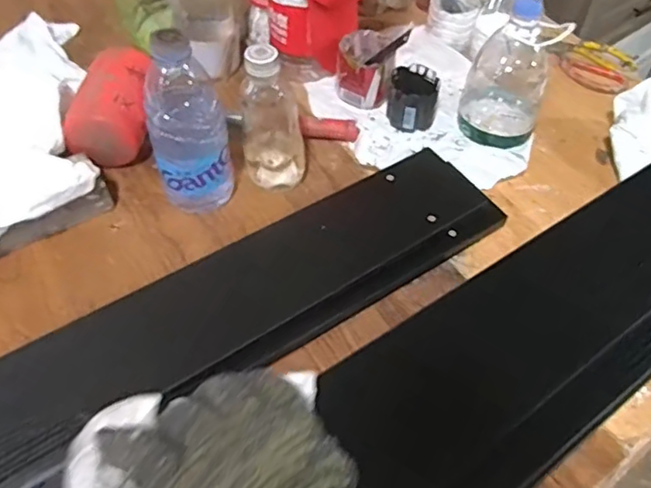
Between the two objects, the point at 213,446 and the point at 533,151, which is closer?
the point at 213,446

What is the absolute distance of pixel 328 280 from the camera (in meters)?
0.52

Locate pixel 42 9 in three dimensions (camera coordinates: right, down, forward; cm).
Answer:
(-40.1, -34.1, 85.6)

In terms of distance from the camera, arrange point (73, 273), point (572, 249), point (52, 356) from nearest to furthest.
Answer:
1. point (572, 249)
2. point (52, 356)
3. point (73, 273)

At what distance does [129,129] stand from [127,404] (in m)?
0.36

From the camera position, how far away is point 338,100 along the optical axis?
2.420 ft

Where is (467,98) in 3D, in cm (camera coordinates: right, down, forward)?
(18.6, -18.9, 71.2)

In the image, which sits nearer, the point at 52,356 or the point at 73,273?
the point at 52,356

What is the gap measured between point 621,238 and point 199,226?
40.3cm

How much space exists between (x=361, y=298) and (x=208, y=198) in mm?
201

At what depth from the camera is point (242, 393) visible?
317mm

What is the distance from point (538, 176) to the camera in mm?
665

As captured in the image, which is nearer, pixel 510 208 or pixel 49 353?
pixel 49 353

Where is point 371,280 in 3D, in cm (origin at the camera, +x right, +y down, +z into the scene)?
(4.5, 3.2, 53.3)

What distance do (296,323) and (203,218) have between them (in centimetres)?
17.5

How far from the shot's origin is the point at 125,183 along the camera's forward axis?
647mm

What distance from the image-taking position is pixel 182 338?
19.87 inches

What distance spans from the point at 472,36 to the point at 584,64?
18.0 cm

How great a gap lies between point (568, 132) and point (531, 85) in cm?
11.5

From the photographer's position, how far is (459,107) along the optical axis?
722 mm

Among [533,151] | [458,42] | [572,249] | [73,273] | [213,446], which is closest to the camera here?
[213,446]

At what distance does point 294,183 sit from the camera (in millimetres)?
644

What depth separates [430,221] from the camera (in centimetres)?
56.8
